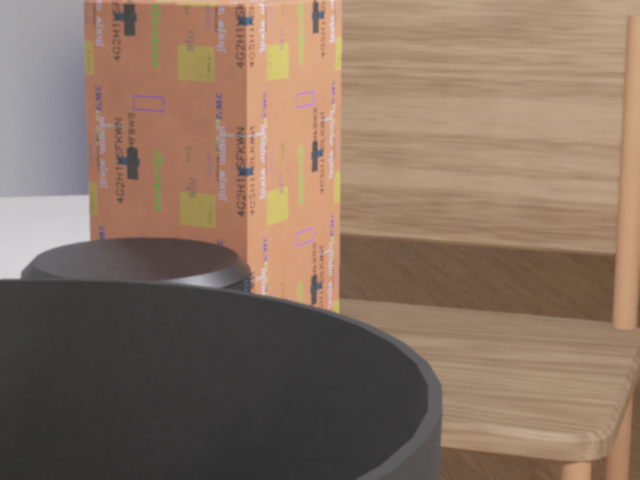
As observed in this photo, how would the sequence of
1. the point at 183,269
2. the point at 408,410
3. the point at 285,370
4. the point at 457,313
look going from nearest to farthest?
the point at 408,410 → the point at 285,370 → the point at 183,269 → the point at 457,313

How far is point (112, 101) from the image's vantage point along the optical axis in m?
0.497

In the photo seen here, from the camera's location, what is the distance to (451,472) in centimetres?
242.6

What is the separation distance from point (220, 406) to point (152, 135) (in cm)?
13.2

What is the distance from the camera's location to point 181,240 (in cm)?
47.9

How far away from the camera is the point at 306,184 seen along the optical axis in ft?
1.685

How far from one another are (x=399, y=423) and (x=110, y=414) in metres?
0.107

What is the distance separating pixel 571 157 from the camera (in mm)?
1614

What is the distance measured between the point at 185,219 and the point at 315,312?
5.28 inches

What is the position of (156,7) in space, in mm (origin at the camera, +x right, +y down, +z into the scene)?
(-56, -80, 481)

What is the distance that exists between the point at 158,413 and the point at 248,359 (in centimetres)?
3.5

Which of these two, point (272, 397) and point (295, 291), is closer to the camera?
point (272, 397)

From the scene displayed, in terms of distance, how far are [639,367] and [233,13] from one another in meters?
1.136

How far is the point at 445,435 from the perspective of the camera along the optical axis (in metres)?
1.301

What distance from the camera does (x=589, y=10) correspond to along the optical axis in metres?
1.575

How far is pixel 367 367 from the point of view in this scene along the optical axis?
350mm

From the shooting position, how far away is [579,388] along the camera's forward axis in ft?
4.596

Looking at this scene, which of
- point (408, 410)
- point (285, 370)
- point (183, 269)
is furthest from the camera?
point (183, 269)

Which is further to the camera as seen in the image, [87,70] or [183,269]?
[87,70]

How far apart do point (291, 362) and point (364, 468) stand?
0.125ft

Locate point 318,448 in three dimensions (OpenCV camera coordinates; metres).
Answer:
(0.000, 0.056, 0.373)

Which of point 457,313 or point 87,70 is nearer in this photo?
point 87,70

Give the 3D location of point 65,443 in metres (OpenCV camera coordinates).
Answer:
(-0.074, 0.060, 0.408)
